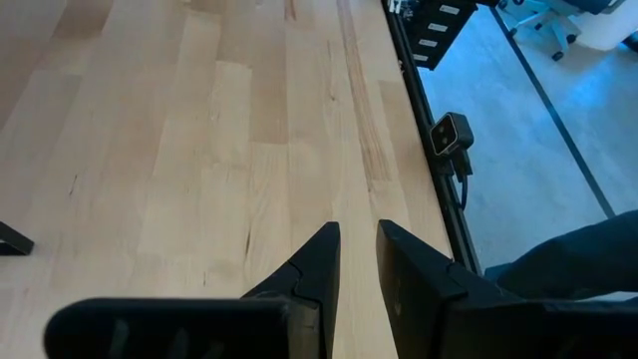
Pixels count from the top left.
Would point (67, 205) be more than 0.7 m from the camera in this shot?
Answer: No.
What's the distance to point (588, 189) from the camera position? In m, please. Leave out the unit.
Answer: 2.28
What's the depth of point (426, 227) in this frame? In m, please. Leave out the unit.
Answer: 0.39
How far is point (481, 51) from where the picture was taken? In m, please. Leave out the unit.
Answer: 2.90
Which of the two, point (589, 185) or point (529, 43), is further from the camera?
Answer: point (529, 43)
